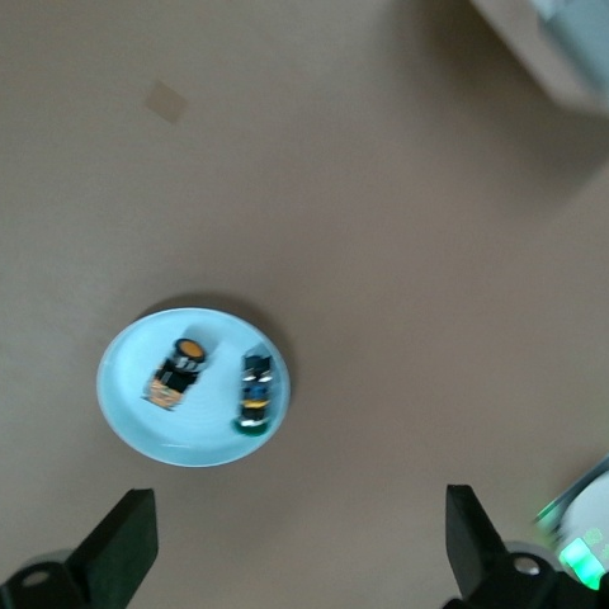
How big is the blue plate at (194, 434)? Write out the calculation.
True span ≈ 19.1 cm
Opposite edges: (98, 387), (289, 387)
Span in the image = 289 − 98 = 191 px
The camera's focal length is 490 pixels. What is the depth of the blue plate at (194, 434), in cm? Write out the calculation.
Depth = focal length × true span ÷ span in the image = 490 × 19.1 ÷ 191 = 49.0 cm
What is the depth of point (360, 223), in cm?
47.1
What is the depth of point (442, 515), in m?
0.63
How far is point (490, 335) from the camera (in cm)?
53.5
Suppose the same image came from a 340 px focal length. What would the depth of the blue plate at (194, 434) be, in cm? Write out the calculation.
Depth = focal length × true span ÷ span in the image = 340 × 19.1 ÷ 191 = 34.0 cm
